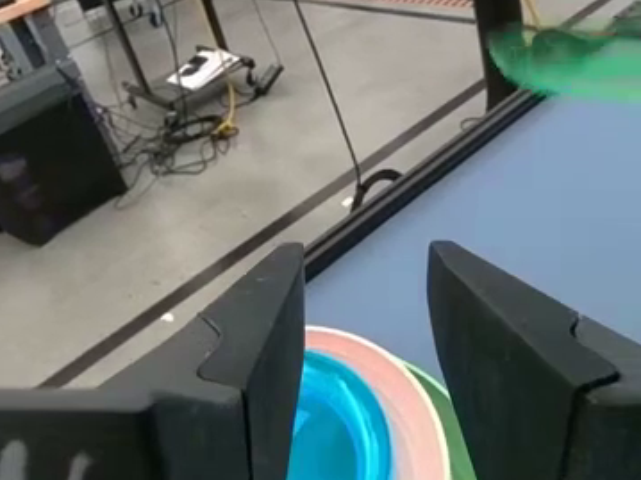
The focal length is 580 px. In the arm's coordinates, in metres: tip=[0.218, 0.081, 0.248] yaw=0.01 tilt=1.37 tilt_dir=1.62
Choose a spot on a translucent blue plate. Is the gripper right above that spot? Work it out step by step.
Translucent blue plate: at (331, 418)
Where the gripper would land: below the image
Error right in the image ≈ -0.040 m
Error up in the image ≈ 0.119 m
Image right, in the arm's axes = (cos(yaw), sin(yaw)) = (cos(0.01), sin(0.01)) = (1.000, 0.010)
Image up, in the arm's axes = (-sin(yaw), cos(yaw)) = (-0.010, 1.000)
Move = error right * image right + error up * image up = -0.040 * (1.000, 0.010) + 0.119 * (-0.010, 1.000) = (-0.041, 0.119) m
New position = tip + move = (0.218, 0.081) + (-0.041, 0.119) = (0.177, 0.200) m
Length of the move = sqrt((-0.041)^2 + 0.119^2) = 0.126 m
Lined up (within 0.02 m)? 0.126 >= 0.02, so no
